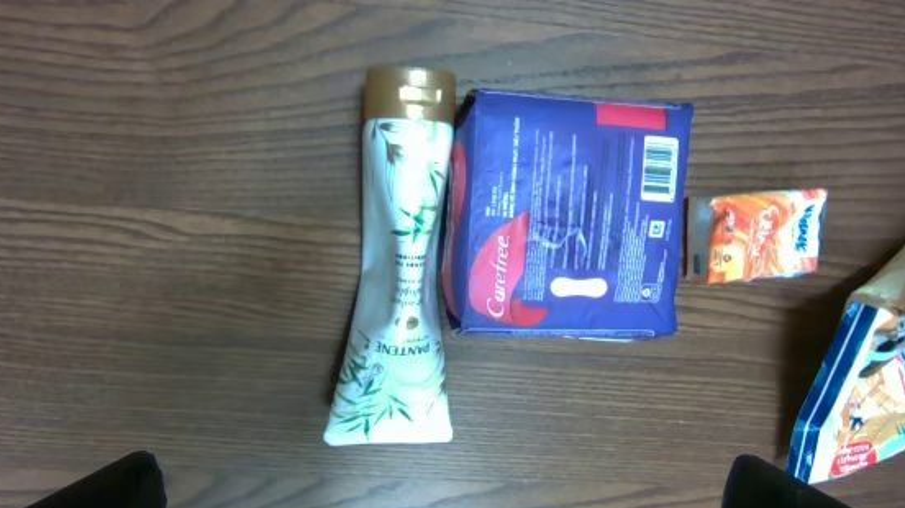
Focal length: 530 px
Input: width of the blue pack seen at (563, 222)?
A: 2.3 inches
B: 4.8 inches
Output: B
Input: Can you tell how far the blue pack seen at (563, 222) is from the camera?
A: 5.8 inches
B: 10.5 inches
Output: B
Input: Next, the distance between the snack packet seen at (753, 240) and the blue pack seen at (563, 222).
A: 5.0 inches
B: 2.9 inches
Output: A
